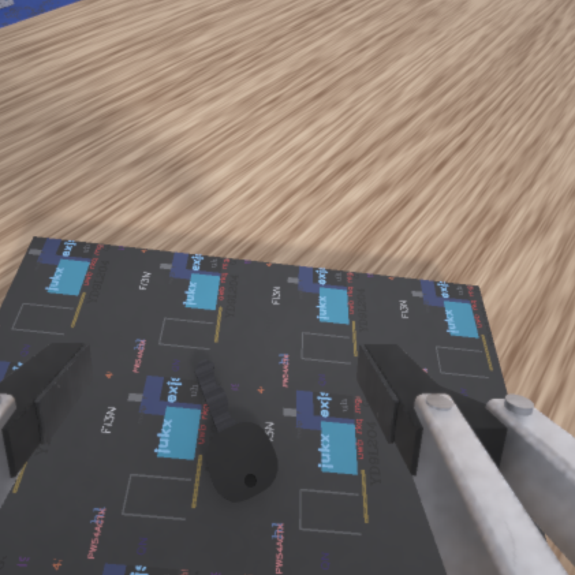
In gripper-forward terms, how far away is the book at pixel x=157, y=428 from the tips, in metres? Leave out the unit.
0.024
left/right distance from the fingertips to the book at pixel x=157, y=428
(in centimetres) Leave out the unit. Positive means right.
-2.6
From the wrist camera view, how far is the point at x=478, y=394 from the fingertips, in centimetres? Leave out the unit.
11.0
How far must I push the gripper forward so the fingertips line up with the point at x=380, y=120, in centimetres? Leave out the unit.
18.0
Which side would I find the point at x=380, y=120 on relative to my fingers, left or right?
right
